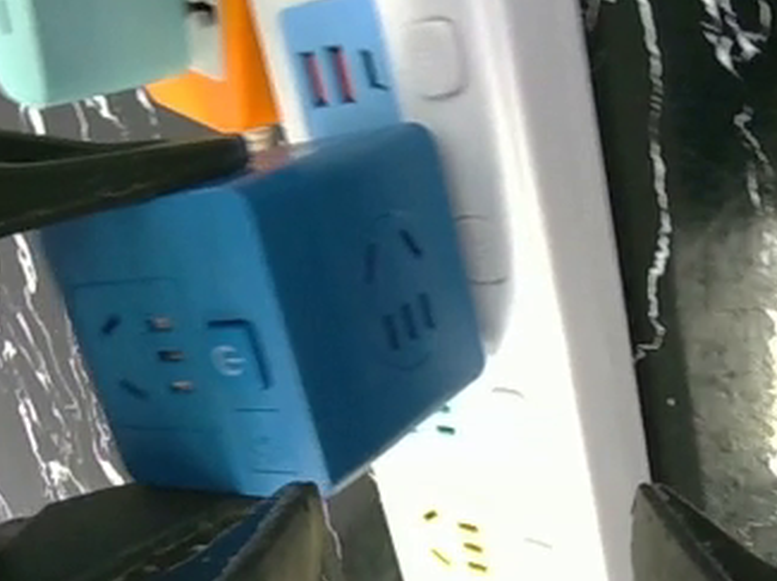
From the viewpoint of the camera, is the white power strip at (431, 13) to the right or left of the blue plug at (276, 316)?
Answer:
right
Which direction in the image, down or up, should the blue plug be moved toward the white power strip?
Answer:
up
